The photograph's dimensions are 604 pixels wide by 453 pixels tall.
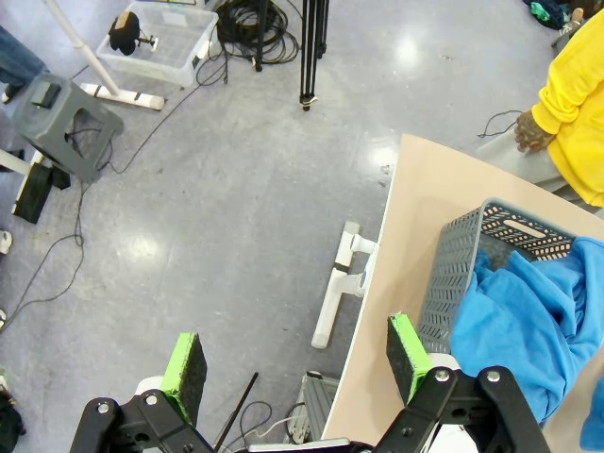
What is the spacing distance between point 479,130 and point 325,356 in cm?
128.8

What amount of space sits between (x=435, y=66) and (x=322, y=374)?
1.565m

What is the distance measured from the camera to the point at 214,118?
1.424 m

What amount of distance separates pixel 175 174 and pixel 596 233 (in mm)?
1461

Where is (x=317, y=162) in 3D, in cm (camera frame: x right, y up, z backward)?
(7.0, 27.7, -141.6)

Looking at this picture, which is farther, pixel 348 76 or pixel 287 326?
pixel 348 76

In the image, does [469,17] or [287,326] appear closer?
[287,326]

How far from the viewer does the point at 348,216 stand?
4.565 ft

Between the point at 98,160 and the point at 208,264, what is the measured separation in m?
0.725

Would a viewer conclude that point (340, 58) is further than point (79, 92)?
Yes

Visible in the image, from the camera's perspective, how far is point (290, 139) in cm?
142.5

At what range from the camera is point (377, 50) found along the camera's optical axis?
152.2cm

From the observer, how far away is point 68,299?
50.06 inches

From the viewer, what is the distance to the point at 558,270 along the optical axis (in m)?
0.360

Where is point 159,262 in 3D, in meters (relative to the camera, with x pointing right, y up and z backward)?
(-0.585, -0.141, -1.325)

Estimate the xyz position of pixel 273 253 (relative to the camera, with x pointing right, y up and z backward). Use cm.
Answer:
(-11.0, -9.8, -135.5)

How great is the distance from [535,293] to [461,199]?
212 millimetres

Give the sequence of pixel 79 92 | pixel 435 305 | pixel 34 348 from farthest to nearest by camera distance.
pixel 34 348
pixel 79 92
pixel 435 305

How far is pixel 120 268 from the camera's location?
1.310 meters

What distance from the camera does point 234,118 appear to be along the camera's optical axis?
1.428 meters

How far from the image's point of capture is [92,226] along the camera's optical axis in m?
1.328

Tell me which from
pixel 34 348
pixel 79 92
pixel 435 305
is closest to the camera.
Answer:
pixel 435 305

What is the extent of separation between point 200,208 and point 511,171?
1.148 meters
